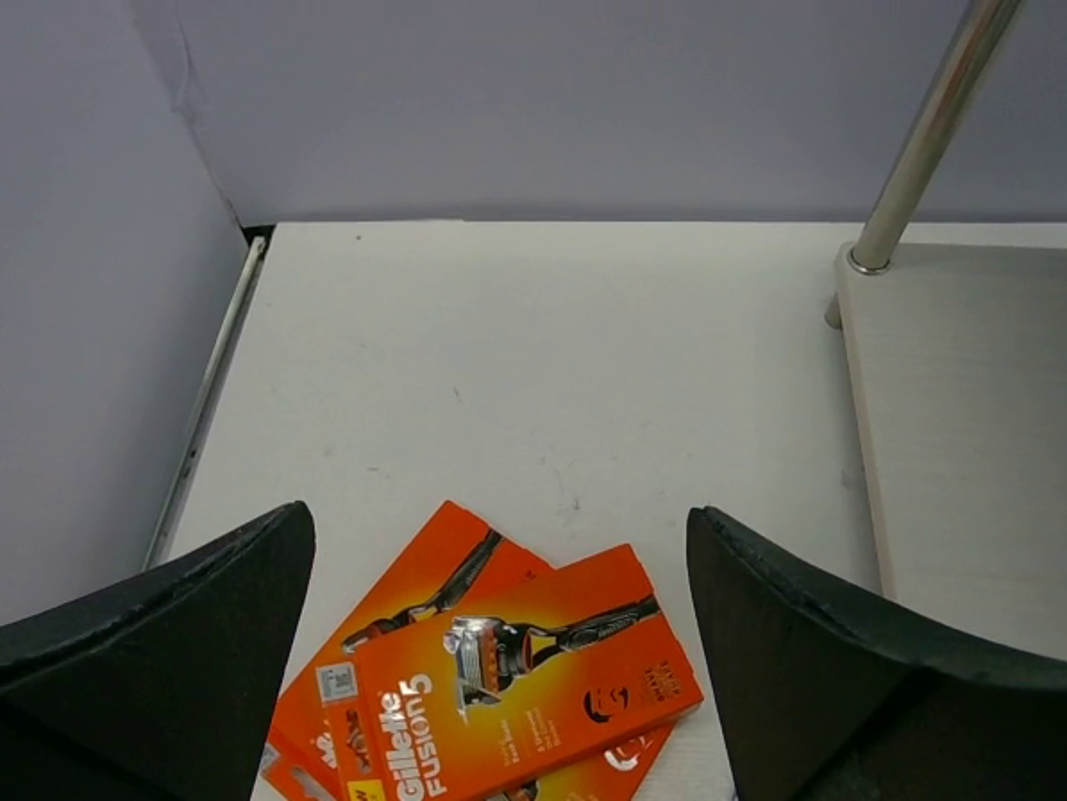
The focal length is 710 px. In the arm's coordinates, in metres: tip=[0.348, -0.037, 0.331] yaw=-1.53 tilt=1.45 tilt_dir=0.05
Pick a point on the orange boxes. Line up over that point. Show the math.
Orange boxes: at (512, 689)
Spot straight below the gripper: (545, 736)
Error right in the picture ≈ -0.019 m
Error up in the picture ≈ 0.024 m
Picture right, in the arm's axes = (cos(yaw), sin(yaw)) = (cos(-1.53), sin(-1.53)) = (0.041, -0.999)
Picture up, in the arm's axes = (-sin(yaw), cos(yaw)) = (0.999, 0.041)
Move = error right × picture right + error up × picture up = -0.019 × (0.041, -0.999) + 0.024 × (0.999, 0.041) = (0.023, 0.020) m
New position = tip + move = (0.348, -0.037) + (0.023, 0.020) = (0.371, -0.017) m
Length of the move = √(0.023² + 0.020²) = 0.030 m
Lined up before the move (within 0.02 m)? 0.030 ≥ 0.02, so no
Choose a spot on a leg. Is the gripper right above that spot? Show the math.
Leg: at (932, 126)
Spot straight below the gripper: (545, 736)
Error right in the picture ≈ 0.230 m
Error up in the picture ≈ 0.306 m
Picture right, in the arm's axes = (cos(yaw), sin(yaw)) = (cos(-1.53), sin(-1.53)) = (0.041, -0.999)
Picture up, in the arm's axes = (-sin(yaw), cos(yaw)) = (0.999, 0.041)
Move = error right × picture right + error up × picture up = 0.230 × (0.041, -0.999) + 0.306 × (0.999, 0.041) = (0.315, -0.217) m
New position = tip + move = (0.348, -0.037) + (0.315, -0.217) = (0.663, -0.254) m
Length of the move = √(0.315² + (-0.217)²) = 0.383 m
Lined up (within 0.02 m)? 0.383 ≥ 0.02, so no
